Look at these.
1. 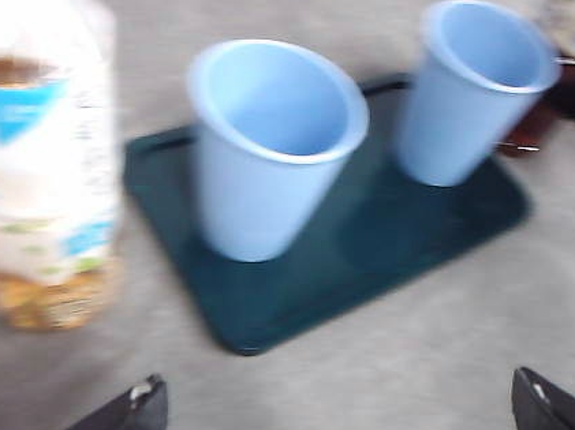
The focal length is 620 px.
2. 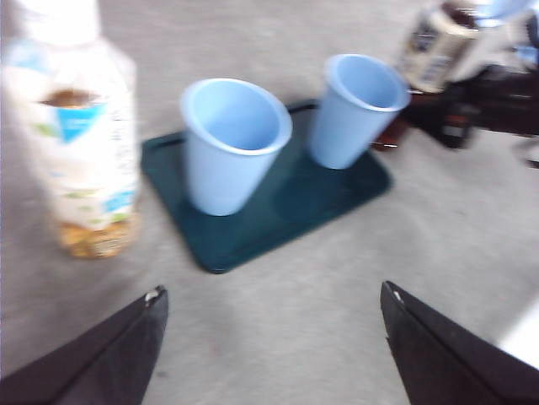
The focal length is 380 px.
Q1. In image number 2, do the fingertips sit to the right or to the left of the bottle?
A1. right

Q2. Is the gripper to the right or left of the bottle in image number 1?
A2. right

